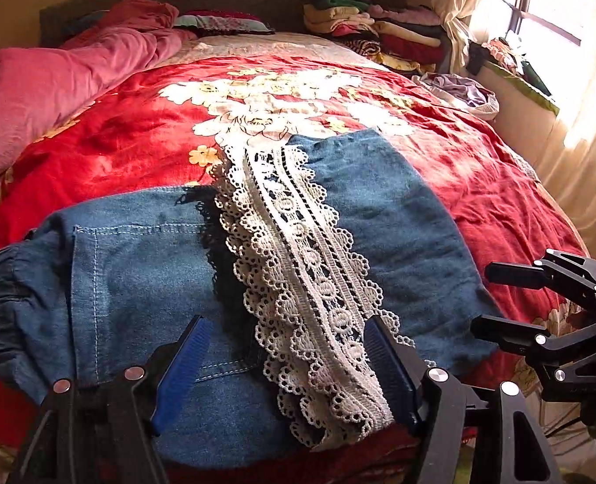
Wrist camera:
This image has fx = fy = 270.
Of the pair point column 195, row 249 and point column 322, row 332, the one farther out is point column 195, row 249.
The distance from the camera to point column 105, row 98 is 0.373 metres.
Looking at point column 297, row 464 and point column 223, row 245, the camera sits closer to point column 297, row 464.
